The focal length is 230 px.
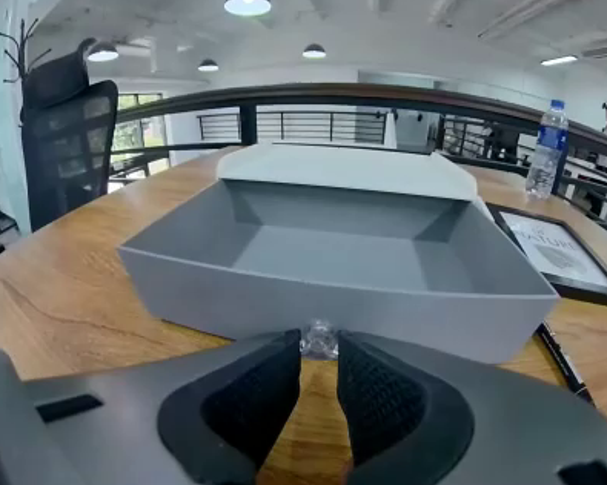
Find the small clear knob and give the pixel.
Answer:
(320, 341)

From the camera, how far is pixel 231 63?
4982 mm

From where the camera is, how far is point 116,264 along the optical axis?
20.5 centimetres

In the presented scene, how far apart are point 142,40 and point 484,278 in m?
5.975

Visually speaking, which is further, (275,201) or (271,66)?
(271,66)

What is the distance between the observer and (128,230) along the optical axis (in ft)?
0.859

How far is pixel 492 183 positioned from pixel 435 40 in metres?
5.892

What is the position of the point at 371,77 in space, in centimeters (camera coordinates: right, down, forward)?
(162.6, -409.2, 476.4)

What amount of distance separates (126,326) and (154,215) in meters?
0.197

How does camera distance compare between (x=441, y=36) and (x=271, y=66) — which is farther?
(x=271, y=66)

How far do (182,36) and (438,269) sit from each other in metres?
6.753

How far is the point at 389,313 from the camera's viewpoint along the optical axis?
0.358 ft

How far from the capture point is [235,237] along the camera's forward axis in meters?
0.223

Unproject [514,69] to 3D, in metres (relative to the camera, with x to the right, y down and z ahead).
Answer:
(4.945, -4.038, 3.308)

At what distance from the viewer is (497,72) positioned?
3533mm

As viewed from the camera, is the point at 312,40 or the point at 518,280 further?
the point at 312,40

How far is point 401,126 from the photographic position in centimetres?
533.1

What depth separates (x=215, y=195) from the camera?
0.204 metres
